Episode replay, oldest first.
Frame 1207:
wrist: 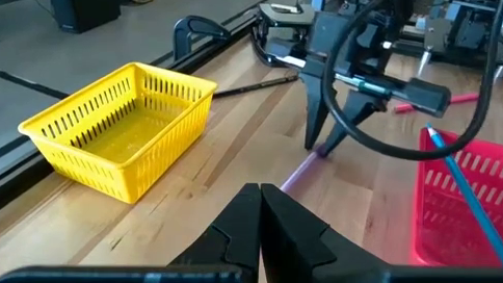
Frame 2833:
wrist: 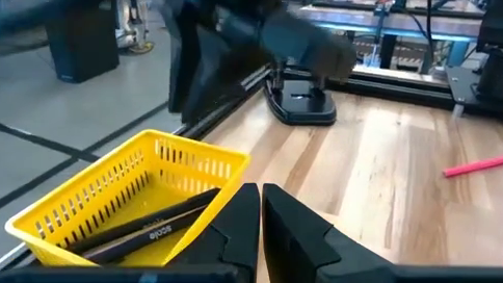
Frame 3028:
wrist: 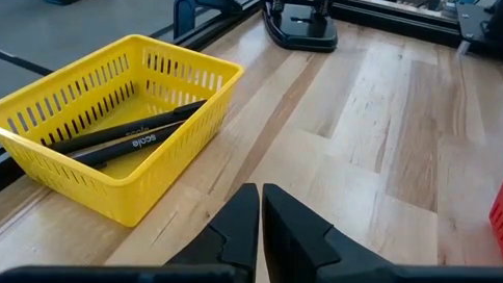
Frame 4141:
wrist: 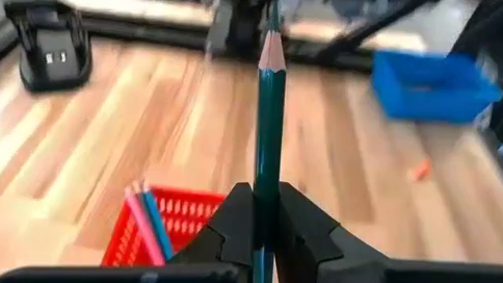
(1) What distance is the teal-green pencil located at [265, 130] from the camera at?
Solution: roughly 9cm
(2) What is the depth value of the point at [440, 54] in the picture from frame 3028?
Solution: roughly 49cm
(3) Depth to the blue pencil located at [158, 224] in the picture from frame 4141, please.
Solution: roughly 28cm
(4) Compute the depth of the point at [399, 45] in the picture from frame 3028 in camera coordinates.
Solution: roughly 50cm
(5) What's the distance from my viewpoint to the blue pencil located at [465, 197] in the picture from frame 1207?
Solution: roughly 26cm
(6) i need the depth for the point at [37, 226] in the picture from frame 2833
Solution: roughly 22cm
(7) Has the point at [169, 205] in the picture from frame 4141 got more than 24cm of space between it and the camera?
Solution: yes
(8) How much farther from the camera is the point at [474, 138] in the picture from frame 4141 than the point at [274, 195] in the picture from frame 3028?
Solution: 40cm
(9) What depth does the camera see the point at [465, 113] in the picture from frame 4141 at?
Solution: roughly 50cm
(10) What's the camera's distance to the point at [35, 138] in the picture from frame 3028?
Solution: roughly 22cm
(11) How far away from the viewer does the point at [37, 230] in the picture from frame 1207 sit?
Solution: roughly 25cm
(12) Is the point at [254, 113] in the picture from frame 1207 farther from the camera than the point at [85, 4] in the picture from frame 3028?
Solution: no
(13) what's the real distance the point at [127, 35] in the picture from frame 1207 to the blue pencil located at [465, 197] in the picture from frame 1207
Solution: roughly 319cm
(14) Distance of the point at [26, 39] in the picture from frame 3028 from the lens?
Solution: roughly 220cm
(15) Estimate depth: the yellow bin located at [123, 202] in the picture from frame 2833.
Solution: roughly 30cm
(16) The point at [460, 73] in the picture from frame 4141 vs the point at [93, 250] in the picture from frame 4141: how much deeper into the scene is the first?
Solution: roughly 23cm
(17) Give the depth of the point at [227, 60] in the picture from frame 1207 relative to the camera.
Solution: roughly 53cm
